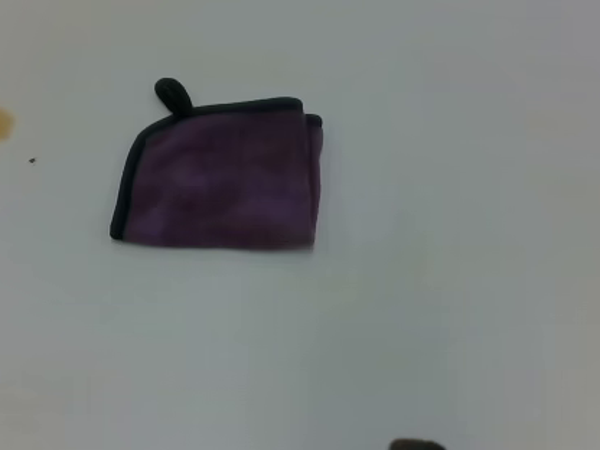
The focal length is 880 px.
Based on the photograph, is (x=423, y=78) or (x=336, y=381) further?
(x=423, y=78)

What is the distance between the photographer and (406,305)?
1.785ft

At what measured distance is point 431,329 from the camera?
53.5 cm

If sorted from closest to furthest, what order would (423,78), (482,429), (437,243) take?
(482,429) → (437,243) → (423,78)

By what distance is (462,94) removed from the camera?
0.648 m

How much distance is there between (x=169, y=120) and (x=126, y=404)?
209 mm

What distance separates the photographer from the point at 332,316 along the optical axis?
0.536 meters

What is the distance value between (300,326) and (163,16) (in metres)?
0.284

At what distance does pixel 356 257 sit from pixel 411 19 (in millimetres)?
224

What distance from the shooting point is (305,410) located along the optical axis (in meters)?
0.499

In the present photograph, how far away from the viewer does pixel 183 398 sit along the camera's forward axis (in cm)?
49.8

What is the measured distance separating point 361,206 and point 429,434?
0.160 meters

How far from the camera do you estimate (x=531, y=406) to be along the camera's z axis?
512 mm

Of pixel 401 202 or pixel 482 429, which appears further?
pixel 401 202

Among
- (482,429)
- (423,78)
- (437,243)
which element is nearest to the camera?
(482,429)

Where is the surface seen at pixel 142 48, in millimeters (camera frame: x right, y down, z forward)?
(-118, -132, 654)

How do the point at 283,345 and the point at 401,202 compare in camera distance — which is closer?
the point at 283,345

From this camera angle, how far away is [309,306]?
1.767 ft

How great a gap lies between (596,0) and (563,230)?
227 mm

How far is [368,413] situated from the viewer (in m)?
0.501

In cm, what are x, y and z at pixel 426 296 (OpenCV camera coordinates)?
(7.8, 4.4, 54.8)

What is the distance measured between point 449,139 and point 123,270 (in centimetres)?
24.5

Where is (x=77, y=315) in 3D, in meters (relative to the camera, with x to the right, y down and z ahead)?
(-0.135, 0.055, 0.524)
